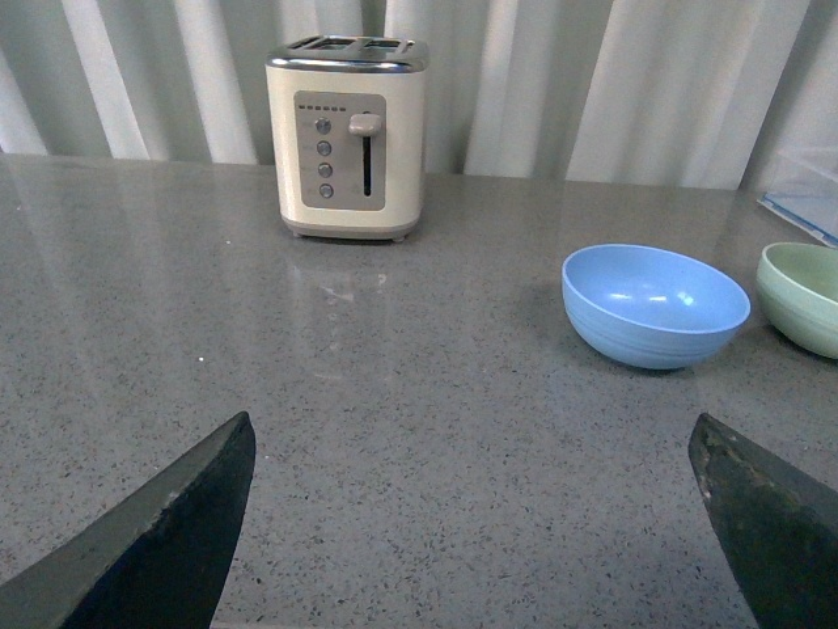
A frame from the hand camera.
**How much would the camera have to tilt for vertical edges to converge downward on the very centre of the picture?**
Approximately 59 deg

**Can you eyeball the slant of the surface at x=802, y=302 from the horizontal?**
Approximately 86 deg

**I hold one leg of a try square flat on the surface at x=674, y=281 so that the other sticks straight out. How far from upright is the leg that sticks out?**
Approximately 71 deg

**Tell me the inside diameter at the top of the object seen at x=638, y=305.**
Approximately 12.5 cm

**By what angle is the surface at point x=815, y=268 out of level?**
Approximately 68 deg

